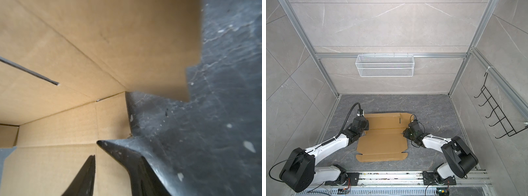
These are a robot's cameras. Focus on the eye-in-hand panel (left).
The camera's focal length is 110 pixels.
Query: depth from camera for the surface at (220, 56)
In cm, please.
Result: It's about 9 cm away.
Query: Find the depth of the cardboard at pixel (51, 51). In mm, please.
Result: It's about 56 mm away.
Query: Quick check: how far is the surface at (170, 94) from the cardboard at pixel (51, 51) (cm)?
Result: Approximately 9 cm.
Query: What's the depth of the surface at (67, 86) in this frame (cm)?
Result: Its depth is about 9 cm.
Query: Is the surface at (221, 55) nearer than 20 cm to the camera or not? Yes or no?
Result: yes
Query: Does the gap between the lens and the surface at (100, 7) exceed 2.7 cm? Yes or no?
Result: yes
